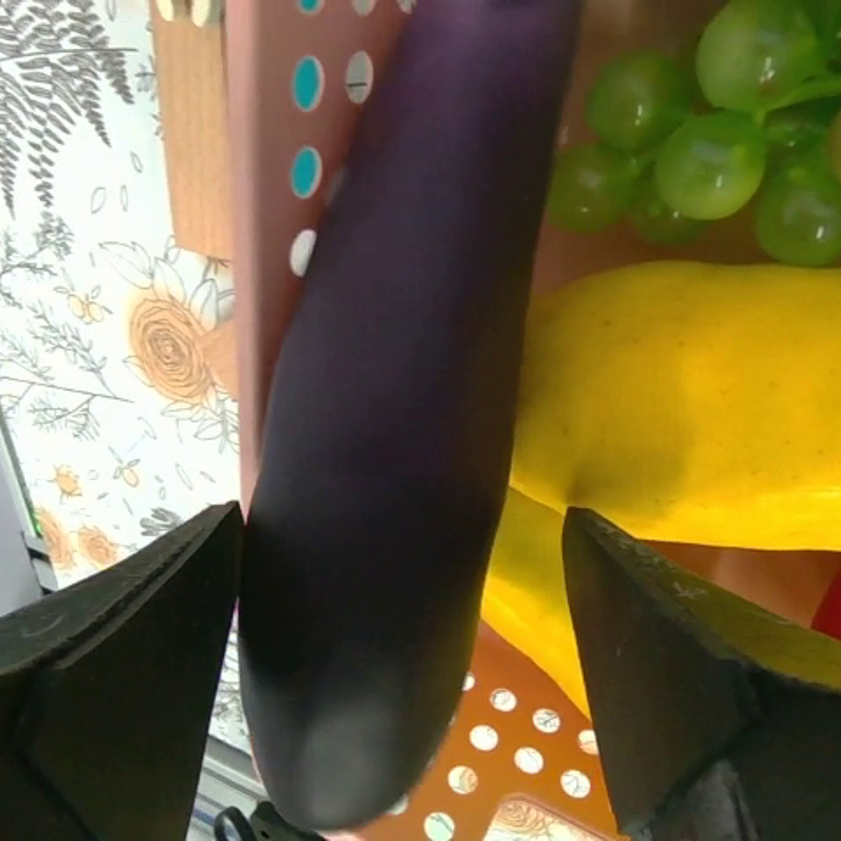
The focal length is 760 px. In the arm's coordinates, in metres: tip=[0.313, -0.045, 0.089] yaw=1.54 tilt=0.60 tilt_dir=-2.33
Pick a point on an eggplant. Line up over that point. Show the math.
Eggplant: pixel (384, 456)
Going straight down, the gripper lands at: (400, 523)
Error right in the picture: about 0.006 m (measured parallel to the ground, though from here the point appears left of the landing spot)
Error up in the picture: about 0.025 m
Picture right, in the arm's axes = (cos(yaw), sin(yaw)) = (cos(1.54), sin(1.54)) = (0.031, 1.000)
Picture up, in the arm's axes = (-sin(yaw), cos(yaw)) = (-1.000, 0.031)
Move = error right * picture right + error up * picture up = 0.006 * (0.031, 1.000) + 0.025 * (-1.000, 0.031) = (-0.025, 0.007) m
Target = tip + move = (0.313, -0.045) + (-0.025, 0.007) = (0.288, -0.038) m
Distance to move = sqrt((-0.025)^2 + 0.007^2) = 0.026 m
Lined up to begin with (within 0.02 m)? 0.026 >= 0.02, so no
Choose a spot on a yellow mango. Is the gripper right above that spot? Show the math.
Yellow mango: pixel (771, 407)
Going straight down, the gripper lands at: (400, 523)
Error right in the picture: about 0.060 m
Error up in the picture: about 0.032 m
Picture right, in the arm's axes = (cos(yaw), sin(yaw)) = (cos(1.54), sin(1.54)) = (0.031, 1.000)
Picture up, in the arm's axes = (-sin(yaw), cos(yaw)) = (-1.000, 0.031)
Move = error right * picture right + error up * picture up = 0.060 * (0.031, 1.000) + 0.032 * (-1.000, 0.031) = (-0.030, 0.061) m
Target = tip + move = (0.313, -0.045) + (-0.030, 0.061) = (0.283, 0.016) m
Distance to move = sqrt((-0.030)^2 + 0.061^2) = 0.068 m
Lined up (within 0.02 m)? 0.068 >= 0.02, so no
